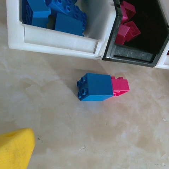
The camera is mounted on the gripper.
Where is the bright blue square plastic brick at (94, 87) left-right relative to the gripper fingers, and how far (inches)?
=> left by 0.5 in
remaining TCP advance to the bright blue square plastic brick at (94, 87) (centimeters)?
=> 9.5 cm
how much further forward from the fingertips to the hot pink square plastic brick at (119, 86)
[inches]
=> 4.6 in
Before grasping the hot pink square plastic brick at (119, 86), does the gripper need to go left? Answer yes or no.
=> no
